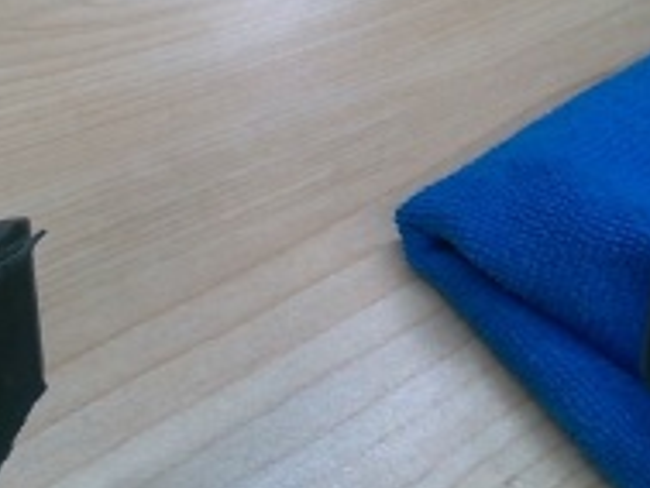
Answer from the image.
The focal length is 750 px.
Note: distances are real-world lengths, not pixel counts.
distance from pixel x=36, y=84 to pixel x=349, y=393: 0.115 m
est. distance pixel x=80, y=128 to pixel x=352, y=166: 0.069 m
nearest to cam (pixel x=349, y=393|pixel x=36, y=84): pixel x=349, y=393
